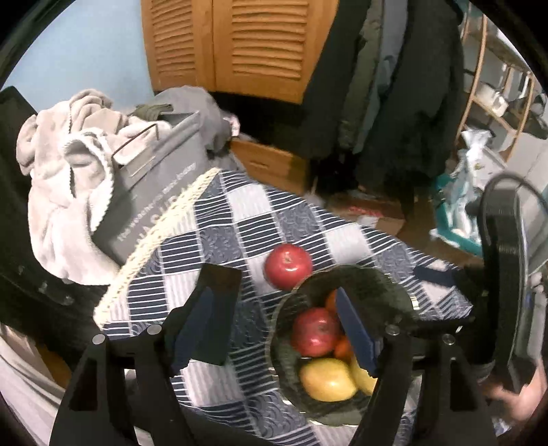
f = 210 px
Along the camera's viewing axis, the spot at (x=273, y=194) is 405 mm out.
Along the camera's viewing axis, the spot at (x=228, y=190) is 412 mm out.
Along the camera's viewing axis, the spot at (x=421, y=79) is 287 mm out.
Along the camera's viewing axis, the spot at (x=149, y=302) is 281 mm out.
Along the camera's viewing axis, the spot at (x=443, y=244) is 464 mm out.
